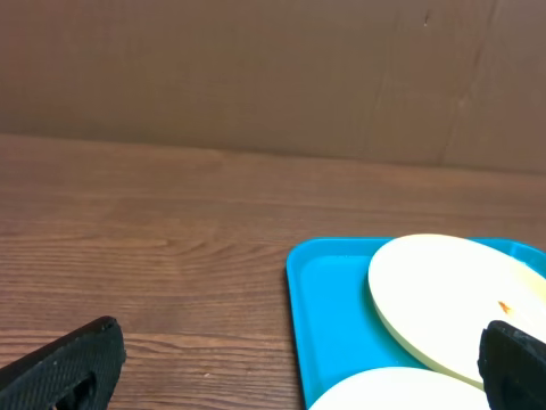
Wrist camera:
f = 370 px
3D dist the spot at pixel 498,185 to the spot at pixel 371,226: 29.2 cm
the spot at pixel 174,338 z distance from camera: 29.0 cm
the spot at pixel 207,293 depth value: 33.4 cm
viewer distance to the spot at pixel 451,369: 25.9 cm
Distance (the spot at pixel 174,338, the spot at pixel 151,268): 8.9 cm
